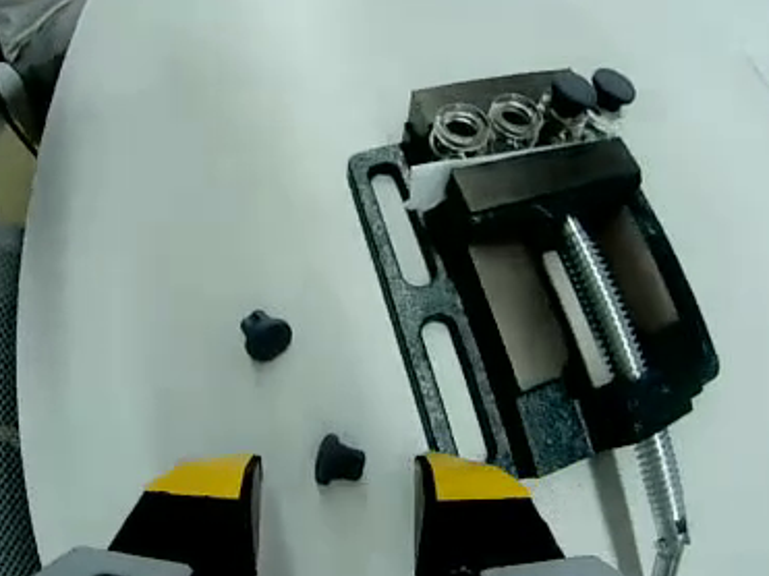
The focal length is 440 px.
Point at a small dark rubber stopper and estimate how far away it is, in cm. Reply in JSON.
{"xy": [268, 334], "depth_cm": 15.8}
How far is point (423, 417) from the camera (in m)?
0.148
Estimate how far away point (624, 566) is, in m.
0.108
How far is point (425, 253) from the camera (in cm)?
17.6
